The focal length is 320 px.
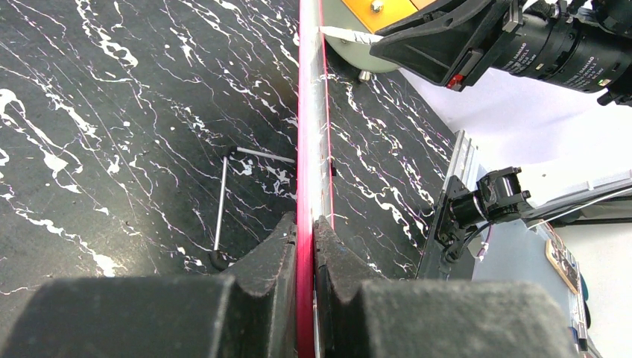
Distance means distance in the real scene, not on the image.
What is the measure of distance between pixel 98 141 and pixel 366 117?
0.447 metres

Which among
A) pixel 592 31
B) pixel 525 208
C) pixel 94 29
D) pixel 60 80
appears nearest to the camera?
pixel 592 31

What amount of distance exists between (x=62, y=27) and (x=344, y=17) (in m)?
0.416

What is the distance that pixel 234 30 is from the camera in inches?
20.03

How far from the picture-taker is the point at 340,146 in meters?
0.544

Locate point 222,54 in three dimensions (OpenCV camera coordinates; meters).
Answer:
(-0.130, -0.189, 0.475)

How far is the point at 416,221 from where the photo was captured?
0.585 meters

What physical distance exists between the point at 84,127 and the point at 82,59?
87 millimetres

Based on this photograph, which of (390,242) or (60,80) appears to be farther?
(390,242)

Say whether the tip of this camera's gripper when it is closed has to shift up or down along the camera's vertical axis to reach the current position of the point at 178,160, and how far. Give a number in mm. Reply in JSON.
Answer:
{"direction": "up", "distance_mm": 43}

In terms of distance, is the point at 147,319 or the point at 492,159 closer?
the point at 147,319

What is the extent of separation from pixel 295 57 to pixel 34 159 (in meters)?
0.412

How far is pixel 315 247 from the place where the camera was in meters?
0.112

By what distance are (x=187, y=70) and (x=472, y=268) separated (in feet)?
2.022

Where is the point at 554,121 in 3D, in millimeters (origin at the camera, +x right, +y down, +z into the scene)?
(564, -141, 733)

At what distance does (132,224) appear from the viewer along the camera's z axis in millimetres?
319

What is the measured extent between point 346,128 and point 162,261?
0.374 metres

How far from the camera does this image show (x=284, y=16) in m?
0.598

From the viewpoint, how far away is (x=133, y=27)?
16.01 inches

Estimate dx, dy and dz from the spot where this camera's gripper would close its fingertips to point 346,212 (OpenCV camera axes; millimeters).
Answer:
(57, 28, 344)

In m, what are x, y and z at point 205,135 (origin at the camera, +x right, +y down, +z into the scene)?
(-0.132, -0.059, 0.406)

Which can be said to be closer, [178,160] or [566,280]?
[178,160]

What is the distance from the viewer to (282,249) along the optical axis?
0.325 feet

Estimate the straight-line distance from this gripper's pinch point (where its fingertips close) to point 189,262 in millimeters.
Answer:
234

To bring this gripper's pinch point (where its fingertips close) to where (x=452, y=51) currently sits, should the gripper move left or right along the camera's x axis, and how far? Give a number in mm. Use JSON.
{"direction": "right", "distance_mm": 130}

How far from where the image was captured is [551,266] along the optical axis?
2.778 feet

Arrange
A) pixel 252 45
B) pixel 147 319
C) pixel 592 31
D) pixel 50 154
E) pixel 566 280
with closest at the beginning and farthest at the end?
pixel 147 319 → pixel 592 31 → pixel 50 154 → pixel 252 45 → pixel 566 280
